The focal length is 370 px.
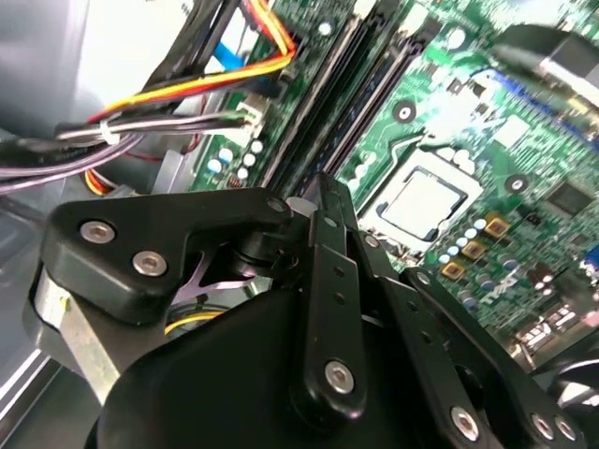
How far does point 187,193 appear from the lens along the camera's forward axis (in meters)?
0.102

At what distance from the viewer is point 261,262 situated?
115 mm

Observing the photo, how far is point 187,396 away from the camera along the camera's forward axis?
57 mm

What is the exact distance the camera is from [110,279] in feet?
0.223

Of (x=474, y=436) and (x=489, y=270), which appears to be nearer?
(x=474, y=436)

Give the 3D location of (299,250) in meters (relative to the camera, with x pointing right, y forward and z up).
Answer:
(0.000, 0.117, -0.009)

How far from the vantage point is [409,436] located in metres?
0.068

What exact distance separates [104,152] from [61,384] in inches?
6.04

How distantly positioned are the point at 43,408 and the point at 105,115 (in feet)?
0.568

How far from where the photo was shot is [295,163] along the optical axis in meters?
0.201

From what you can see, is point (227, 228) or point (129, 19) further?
point (129, 19)

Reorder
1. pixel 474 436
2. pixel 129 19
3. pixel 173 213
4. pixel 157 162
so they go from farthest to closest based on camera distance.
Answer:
pixel 157 162, pixel 129 19, pixel 173 213, pixel 474 436

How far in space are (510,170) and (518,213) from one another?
0.093 ft

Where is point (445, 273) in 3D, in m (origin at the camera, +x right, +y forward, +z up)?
(0.091, 0.227, -0.032)

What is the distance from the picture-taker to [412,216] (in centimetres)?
21.1

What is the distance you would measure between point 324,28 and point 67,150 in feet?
0.395

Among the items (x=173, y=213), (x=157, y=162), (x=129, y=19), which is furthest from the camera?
(x=157, y=162)

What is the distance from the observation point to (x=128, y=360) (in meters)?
0.067

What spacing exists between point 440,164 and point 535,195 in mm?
59

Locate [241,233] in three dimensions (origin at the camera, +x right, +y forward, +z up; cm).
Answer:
(-1.6, 10.9, -0.4)

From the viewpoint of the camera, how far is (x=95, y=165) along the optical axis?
0.528 ft

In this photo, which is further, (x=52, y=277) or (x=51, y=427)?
(x=51, y=427)

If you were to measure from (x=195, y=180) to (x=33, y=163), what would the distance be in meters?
0.090
